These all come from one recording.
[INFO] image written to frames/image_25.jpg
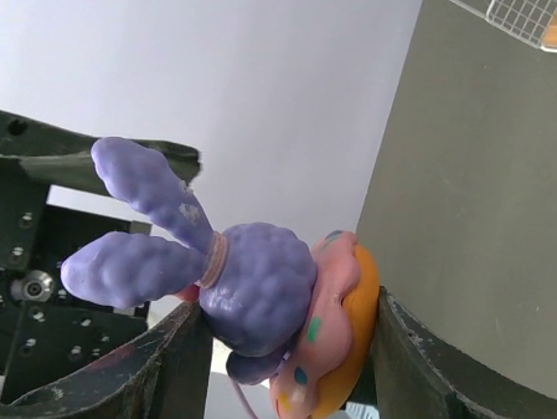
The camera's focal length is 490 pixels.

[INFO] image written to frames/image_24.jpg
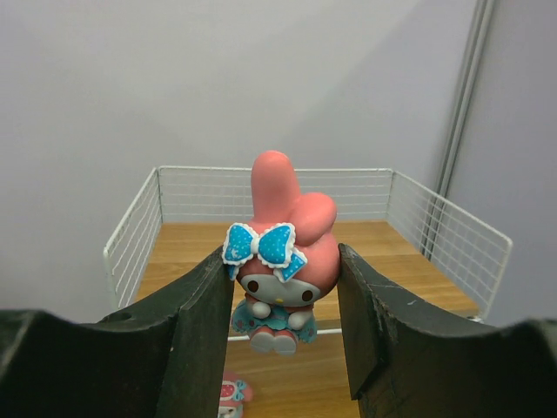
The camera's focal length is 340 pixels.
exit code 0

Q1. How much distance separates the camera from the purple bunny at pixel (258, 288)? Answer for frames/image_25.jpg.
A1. It's roughly 11.8 cm from the lens.

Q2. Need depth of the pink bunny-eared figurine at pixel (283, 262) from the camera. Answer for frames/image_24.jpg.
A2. The depth is 11.2 cm.

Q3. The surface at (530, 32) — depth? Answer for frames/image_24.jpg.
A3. About 70.0 cm.

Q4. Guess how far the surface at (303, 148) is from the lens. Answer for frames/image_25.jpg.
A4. The camera is 85.7 cm from the surface at (303, 148).

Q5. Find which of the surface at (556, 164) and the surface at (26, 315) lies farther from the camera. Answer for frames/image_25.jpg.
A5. My answer is the surface at (556, 164).

